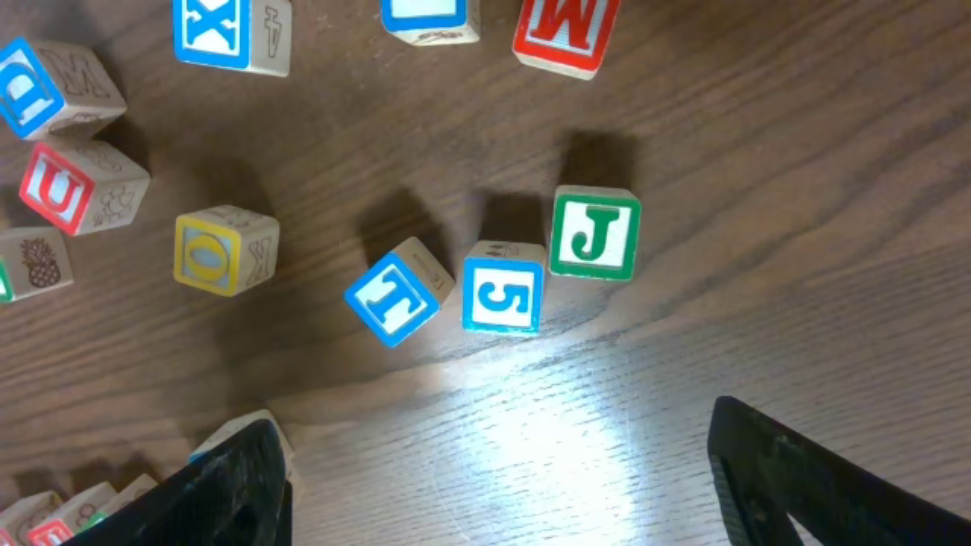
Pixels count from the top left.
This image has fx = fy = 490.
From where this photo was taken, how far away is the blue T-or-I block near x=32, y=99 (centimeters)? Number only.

19.8

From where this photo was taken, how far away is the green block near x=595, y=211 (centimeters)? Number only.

17.4

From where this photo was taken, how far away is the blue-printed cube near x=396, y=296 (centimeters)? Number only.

19.5

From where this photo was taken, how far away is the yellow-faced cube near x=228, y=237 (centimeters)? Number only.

20.1

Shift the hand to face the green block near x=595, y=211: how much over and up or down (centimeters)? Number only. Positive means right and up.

+4.0, +1.8

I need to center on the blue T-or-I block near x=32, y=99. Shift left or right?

left

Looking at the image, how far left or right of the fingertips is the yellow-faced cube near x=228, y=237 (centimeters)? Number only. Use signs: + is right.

-10.4

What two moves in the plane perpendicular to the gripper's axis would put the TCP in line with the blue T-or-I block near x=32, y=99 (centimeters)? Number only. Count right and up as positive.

-18.3, +5.2

